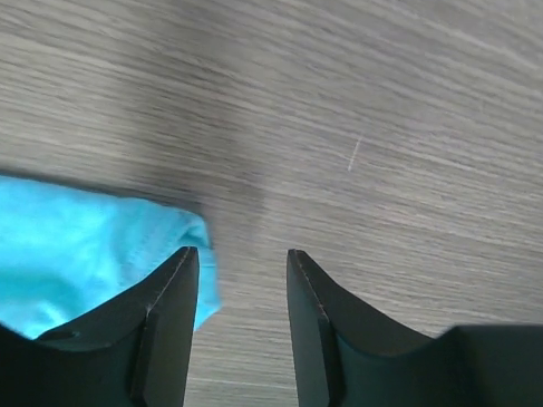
Relative to my fingers, the turquoise cloth @ [25, 253] is on my left.
Along the tool axis, the turquoise cloth @ [25, 253] sits beyond the tool tip by 0.008 m.
